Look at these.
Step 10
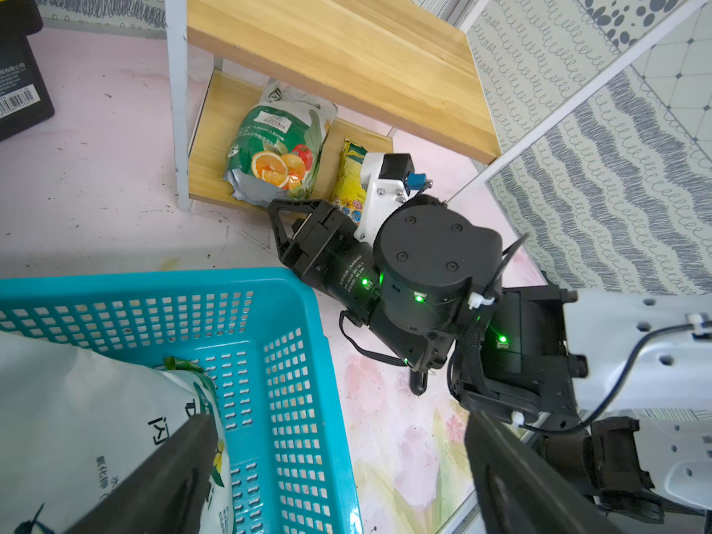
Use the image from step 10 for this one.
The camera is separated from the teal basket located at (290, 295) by 270mm.
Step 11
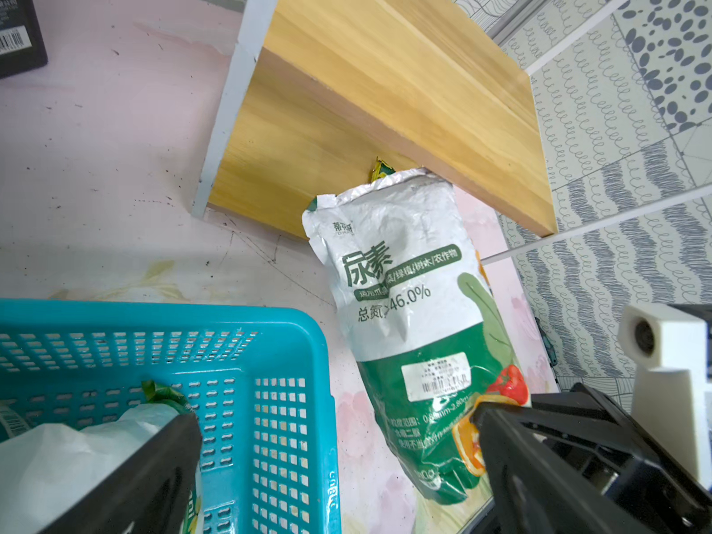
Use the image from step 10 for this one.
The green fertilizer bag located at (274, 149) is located 289mm from the end effector's fingertips.
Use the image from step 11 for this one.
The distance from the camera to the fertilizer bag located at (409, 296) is 182mm.
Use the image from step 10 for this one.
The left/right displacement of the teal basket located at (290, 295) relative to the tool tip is 46mm to the left.
